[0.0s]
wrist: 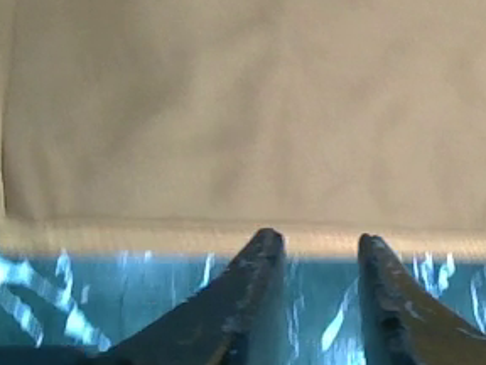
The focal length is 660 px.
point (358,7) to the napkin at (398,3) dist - 0.017 metres
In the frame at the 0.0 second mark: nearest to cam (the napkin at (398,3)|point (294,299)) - The napkin at (398,3)
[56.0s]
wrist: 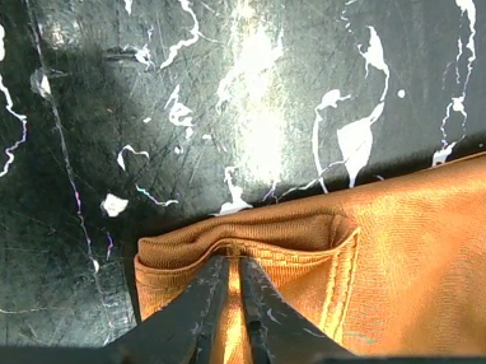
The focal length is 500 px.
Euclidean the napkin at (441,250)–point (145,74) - 0.136 metres
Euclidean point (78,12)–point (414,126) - 0.115 metres
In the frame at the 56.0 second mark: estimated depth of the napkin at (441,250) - 0.196 metres
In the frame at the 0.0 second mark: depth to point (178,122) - 0.225 metres
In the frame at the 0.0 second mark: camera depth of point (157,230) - 0.238 metres
